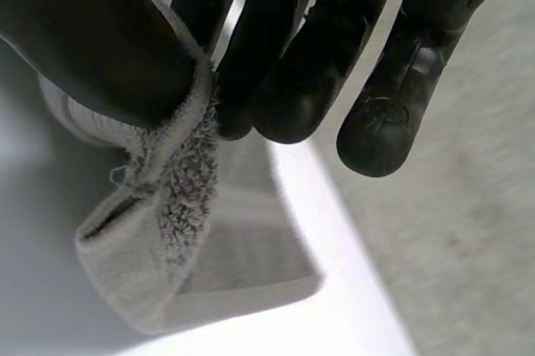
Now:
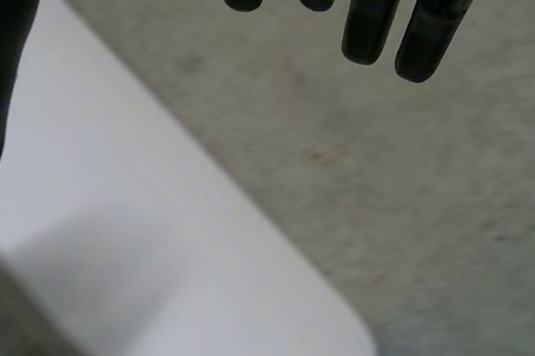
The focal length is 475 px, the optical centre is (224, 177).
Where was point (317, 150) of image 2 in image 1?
[458, 236]
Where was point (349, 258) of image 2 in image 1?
out of view
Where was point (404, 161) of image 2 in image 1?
out of view
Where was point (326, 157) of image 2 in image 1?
[466, 246]
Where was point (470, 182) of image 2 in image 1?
out of view
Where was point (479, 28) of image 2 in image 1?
out of view
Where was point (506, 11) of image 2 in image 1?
out of view
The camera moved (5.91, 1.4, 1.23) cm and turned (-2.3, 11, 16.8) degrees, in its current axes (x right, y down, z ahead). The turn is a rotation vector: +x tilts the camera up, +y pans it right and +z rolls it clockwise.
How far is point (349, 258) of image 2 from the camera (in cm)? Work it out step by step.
Match in image 1: out of view, so can't triangulate
Depth ≈ 64.7 cm
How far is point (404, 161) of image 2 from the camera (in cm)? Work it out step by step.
Match in image 1: out of view, so can't triangulate
Depth ≈ 59.5 cm
